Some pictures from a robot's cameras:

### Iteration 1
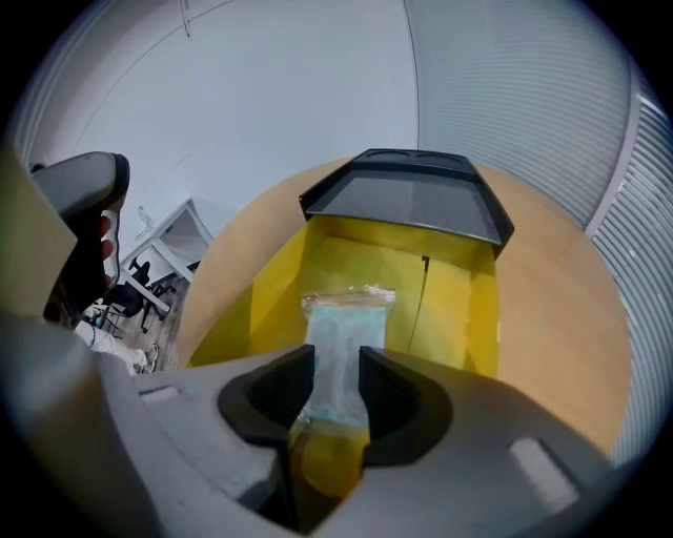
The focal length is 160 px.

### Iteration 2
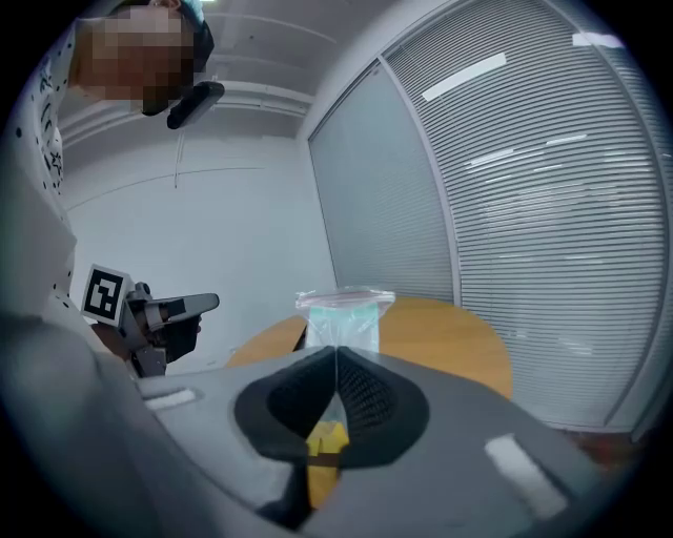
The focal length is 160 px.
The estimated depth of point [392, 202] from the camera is 92 centimeters.
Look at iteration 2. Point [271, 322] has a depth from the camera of 139 centimeters.
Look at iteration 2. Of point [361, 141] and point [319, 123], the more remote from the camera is point [319, 123].
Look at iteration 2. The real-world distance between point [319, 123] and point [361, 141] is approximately 68 centimeters.
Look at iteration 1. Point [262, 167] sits 107 centimeters from the camera.
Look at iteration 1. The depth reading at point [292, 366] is 8 centimeters.
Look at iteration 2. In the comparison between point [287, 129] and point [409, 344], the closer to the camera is point [409, 344].
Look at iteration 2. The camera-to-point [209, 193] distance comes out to 118 centimeters.
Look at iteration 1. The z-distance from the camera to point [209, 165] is 81 centimeters.
